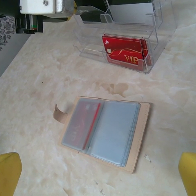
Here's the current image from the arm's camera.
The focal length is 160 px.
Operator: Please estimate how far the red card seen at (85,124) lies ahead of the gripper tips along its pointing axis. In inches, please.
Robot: Around 6.6in to go.
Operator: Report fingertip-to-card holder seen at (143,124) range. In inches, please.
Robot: About 6.1in.
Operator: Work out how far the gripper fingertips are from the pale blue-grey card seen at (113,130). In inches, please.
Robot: Something like 6.2in.
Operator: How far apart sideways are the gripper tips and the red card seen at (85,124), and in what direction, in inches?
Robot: 1.0in left, approximately.
